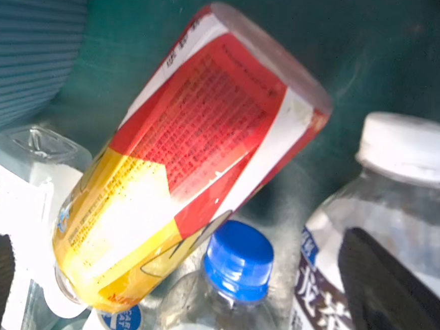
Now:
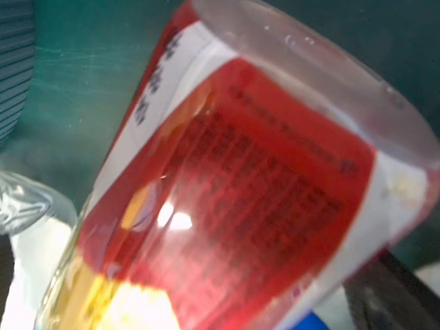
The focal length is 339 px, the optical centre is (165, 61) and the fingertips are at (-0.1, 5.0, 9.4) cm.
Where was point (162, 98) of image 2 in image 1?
[185, 52]
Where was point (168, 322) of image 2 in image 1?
[162, 185]
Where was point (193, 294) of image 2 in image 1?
[181, 166]
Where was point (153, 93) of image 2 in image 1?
[180, 49]
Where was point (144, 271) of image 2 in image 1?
[153, 152]
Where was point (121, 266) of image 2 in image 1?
[140, 149]
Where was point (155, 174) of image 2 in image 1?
[172, 93]
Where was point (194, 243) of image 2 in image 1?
[187, 134]
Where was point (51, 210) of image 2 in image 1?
[73, 155]
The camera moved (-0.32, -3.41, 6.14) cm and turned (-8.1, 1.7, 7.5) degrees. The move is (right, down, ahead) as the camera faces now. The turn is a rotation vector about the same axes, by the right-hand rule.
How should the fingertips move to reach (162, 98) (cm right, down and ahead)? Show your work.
Same point in image 1: (185, 52)
Lens distortion: small
Corrected for the turn = (185, 52) rotated by (8.1, -1.7, -7.5) degrees = (171, 2)
Disparity in y = 2 - 98 = -96 px
Pixels from centre = 2 - 61 = -59 px
Depth = (focal length · move down - pixels from centre · move ahead) / disparity = (339 · (-3.41) - (-59) · 6.14) / (-96) = (-1155.99 - (-362.26)) / (-96) = -793.73 / (-96) = 8.3 cm
Right of the camera = (x - centre x) · depth / focal length = (162 - 165) · 8.3 / 339 = -0.1 cm
Down from the camera = (y - centre y) · depth / focal length = (98 - 61) · 8.3 / 339 = 0.9 cm
Offset = (right, down, depth) - fingertips = (-0.1, 0.9, 8.3) - (-0.1, 5.0, 9.4) = (0.0, -4.1, -1.1) cm
Between the fingers? no
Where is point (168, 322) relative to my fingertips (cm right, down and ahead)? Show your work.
Same point in image 1: (162, 185)
Lens distortion: small
Corrected for the turn = (162, 185) rotated by (8.1, -1.7, -7.5) degrees = (165, 133)
Disparity in y = 133 - 322 = -189 px
Pixels from centre = 133 - 61 = 72 px
Depth = (focal length · move down - pixels from centre · move ahead) / disparity = (339 · (-3.41) - 72 · 6.14) / (-189) = (-1155.99 - 442.08) / (-189) = -1598.07 / (-189) = 8.5 cm
Right of the camera ≈ 0.1 cm
Down from the camera ≈ 6.1 cm
Offset = (right, down, depth) - fingertips = (0.1, 6.1, 8.5) - (-0.1, 5.0, 9.4) = (0.2, 1.1, -0.9) cm
Between the fingers? yes
